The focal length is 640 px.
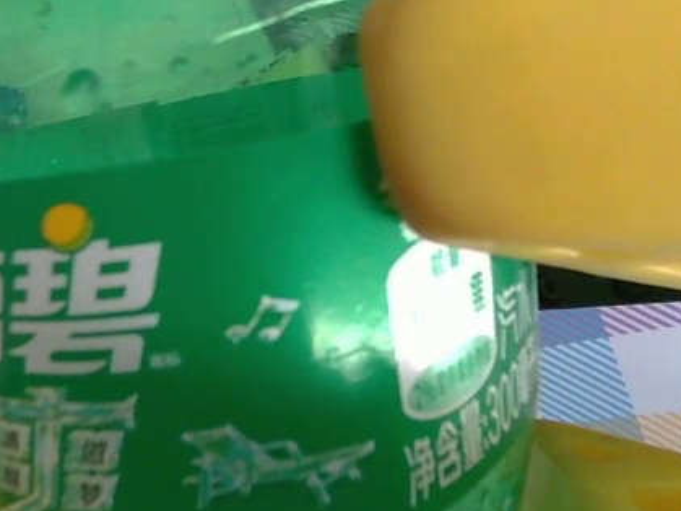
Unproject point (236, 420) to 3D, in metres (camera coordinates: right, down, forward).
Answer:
(-0.009, 0.014, 0.054)

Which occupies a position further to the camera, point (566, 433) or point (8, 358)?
point (566, 433)

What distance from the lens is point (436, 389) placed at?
0.060 meters

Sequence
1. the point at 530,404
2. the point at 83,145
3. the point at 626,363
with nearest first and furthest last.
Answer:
the point at 83,145
the point at 530,404
the point at 626,363

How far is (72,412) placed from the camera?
0.054m

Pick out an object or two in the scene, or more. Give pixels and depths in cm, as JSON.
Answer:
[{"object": "labelled belly", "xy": [199, 355], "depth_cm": 5.2}]

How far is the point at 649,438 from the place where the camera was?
0.610 m

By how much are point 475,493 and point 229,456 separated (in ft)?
0.085

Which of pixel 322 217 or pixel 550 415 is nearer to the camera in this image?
pixel 322 217

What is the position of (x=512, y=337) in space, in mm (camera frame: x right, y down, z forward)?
(17, 8, 67)

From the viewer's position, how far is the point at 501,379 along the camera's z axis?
6.6 centimetres

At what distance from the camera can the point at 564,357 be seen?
0.641m

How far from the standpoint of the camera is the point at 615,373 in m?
0.619

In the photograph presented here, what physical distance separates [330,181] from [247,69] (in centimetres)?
1.1

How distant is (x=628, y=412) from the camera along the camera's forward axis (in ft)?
2.043

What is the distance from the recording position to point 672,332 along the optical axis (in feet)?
1.879

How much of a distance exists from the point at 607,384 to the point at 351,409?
0.632m

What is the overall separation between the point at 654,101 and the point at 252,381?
1.42 inches
